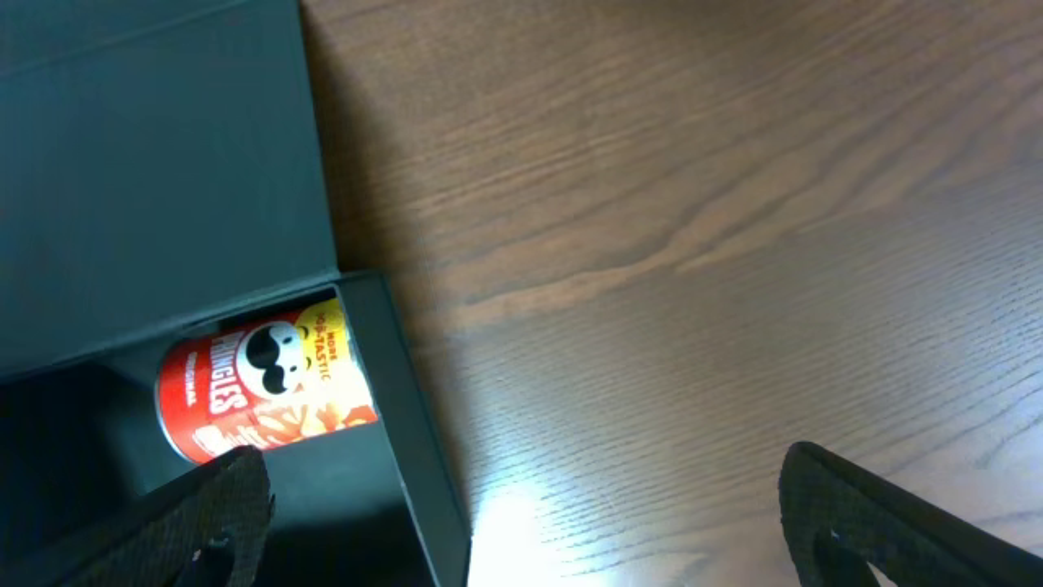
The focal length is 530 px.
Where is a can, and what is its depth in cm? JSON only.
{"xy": [263, 385], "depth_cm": 24.7}
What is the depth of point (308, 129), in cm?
25.6
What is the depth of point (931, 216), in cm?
31.5
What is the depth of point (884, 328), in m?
0.321
